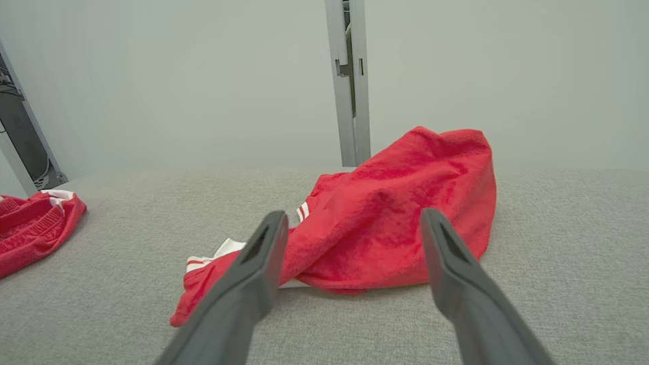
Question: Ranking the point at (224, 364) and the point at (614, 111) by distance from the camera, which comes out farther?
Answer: the point at (614, 111)

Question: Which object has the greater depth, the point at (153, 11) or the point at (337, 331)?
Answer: the point at (153, 11)

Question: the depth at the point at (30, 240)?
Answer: 15.0 inches

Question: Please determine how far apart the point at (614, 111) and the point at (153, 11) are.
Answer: 42.0 inches

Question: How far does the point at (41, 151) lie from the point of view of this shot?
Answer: 45.9 inches

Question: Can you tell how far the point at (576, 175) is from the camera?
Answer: 17.0 inches

